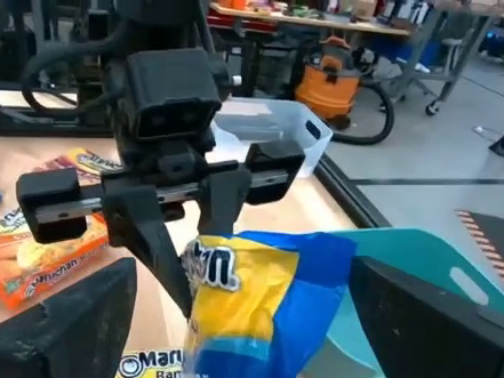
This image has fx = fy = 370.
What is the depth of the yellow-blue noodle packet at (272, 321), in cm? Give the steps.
Physical size ≈ 4.1 cm
Edges: (190, 320), (330, 322)
Size in pixels = √((330 - 190)² + (322 - 320)²) = 140 px
Distance from the camera = focal length · physical size / size in pixels = 370 · 4.1 / 140 = 10.8 cm
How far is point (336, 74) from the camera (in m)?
2.692
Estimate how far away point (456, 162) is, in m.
2.716
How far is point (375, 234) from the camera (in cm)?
40.1
